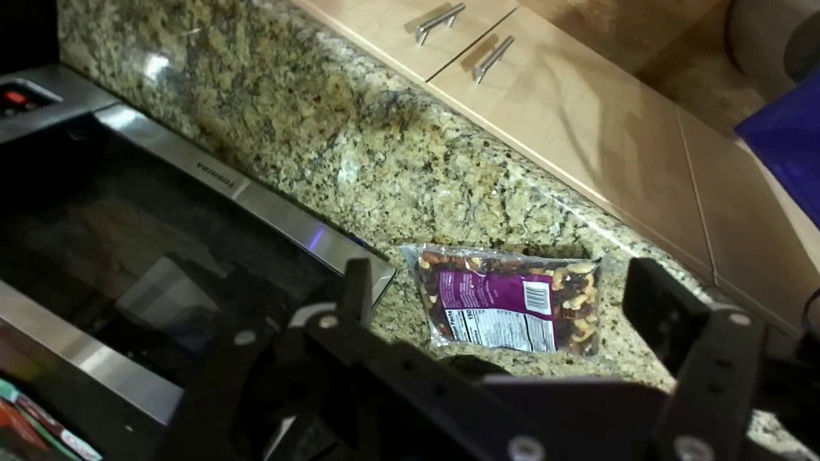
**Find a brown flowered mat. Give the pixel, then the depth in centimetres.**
No brown flowered mat in view, so I can't say.

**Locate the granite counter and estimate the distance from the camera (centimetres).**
[385, 141], 48.5cm

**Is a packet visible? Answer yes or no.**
yes

